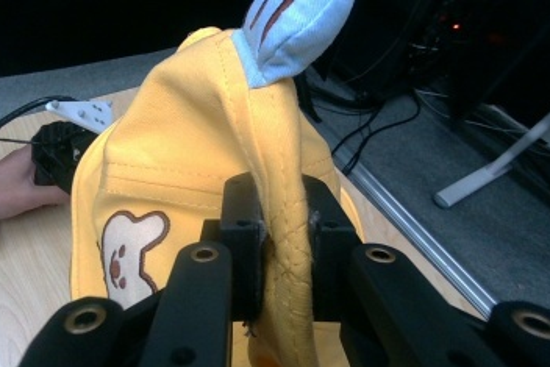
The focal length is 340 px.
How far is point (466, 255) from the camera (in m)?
1.22
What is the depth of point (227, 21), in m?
1.53
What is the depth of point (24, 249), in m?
0.39
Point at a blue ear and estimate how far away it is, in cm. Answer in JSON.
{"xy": [288, 32], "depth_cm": 7.9}
